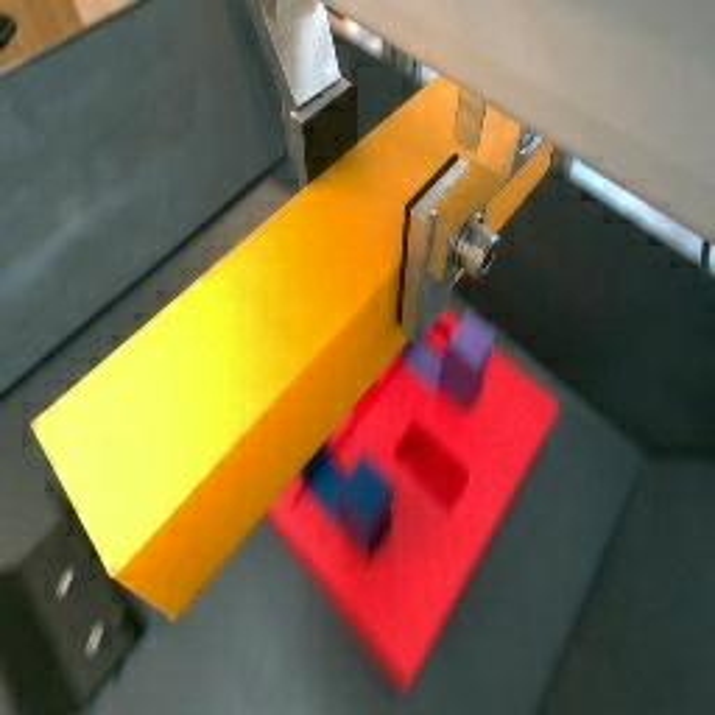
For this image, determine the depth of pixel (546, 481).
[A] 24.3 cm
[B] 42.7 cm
B
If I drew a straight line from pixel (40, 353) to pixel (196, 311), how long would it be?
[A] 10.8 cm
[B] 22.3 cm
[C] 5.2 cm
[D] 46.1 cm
D
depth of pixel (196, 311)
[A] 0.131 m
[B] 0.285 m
A
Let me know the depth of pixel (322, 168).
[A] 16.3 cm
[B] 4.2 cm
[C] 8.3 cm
A
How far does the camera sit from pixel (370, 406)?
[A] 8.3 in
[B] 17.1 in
B
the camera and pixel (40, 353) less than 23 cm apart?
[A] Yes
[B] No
B
